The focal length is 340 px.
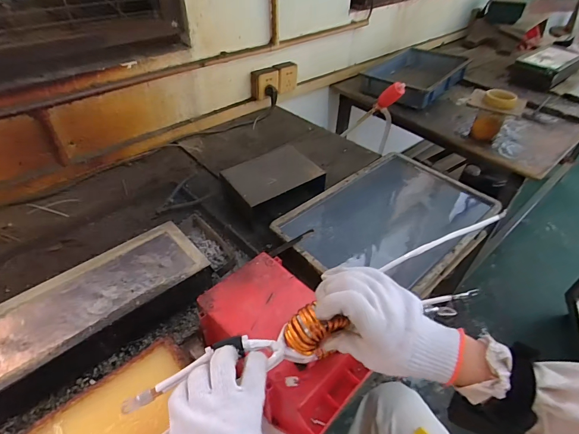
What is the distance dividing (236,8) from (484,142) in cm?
91.4

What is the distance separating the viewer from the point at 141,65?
2.943 ft

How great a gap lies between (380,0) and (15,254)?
1501 mm

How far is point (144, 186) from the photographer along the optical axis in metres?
0.881

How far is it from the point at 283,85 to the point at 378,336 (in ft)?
3.522

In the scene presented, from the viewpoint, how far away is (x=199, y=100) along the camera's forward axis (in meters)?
1.079

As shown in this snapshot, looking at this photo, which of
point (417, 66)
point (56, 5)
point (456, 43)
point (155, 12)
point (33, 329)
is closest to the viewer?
point (33, 329)

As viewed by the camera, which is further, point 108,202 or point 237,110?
point 237,110

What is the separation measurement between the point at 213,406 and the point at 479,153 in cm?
113.2

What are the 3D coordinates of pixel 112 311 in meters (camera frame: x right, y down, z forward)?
(-0.264, 0.141, 0.513)

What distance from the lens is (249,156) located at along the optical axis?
1020 millimetres

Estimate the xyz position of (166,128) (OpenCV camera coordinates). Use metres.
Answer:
(-0.370, -0.267, 1.040)

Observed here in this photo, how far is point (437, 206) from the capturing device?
0.880m

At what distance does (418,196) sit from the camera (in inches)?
35.27

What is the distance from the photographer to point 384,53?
162.5 cm

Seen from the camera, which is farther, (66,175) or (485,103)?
(485,103)

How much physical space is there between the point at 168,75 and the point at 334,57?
0.726 meters

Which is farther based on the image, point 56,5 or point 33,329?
point 56,5

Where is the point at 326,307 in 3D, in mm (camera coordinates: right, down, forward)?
(36, 88, 333)

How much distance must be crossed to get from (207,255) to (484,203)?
0.629 m

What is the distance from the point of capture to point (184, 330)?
22.72 inches

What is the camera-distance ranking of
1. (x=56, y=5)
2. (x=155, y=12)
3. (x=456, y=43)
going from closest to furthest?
(x=56, y=5) < (x=155, y=12) < (x=456, y=43)

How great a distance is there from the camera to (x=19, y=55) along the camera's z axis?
737 mm
